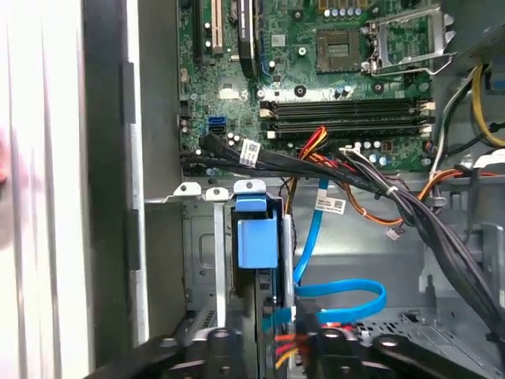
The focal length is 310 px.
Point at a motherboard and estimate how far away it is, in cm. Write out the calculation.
Pixel: (274, 70)
Edges: (180, 85), (430, 85)
Size in the image = 430 - 180 = 250 px
True size ≈ 24.2 cm
Distance from the camera = focal length · true size / size in the image = 310 · 24.2 / 250 = 30.0 cm
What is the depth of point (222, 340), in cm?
11.2
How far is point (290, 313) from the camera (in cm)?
17.4
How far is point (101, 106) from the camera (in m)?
0.157
